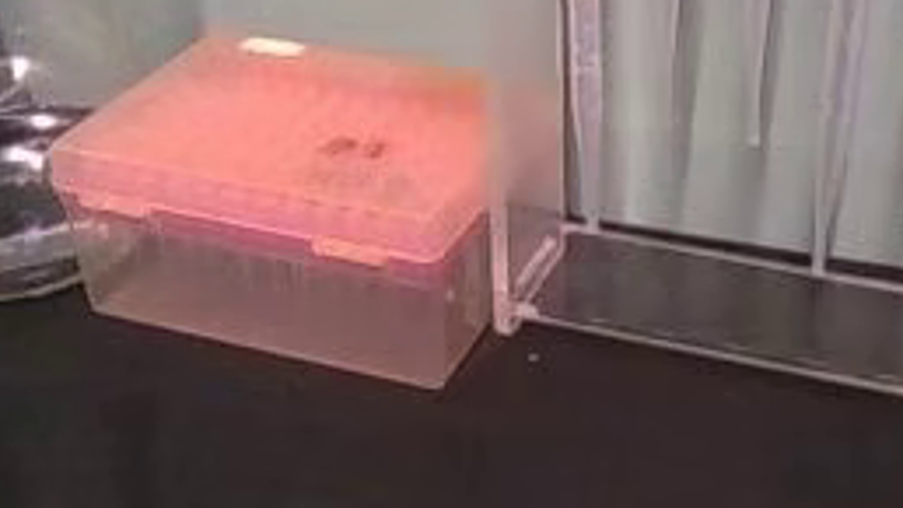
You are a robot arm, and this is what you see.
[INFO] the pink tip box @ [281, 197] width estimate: 11.9 centimeters.
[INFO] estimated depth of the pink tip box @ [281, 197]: 35.5 centimeters.
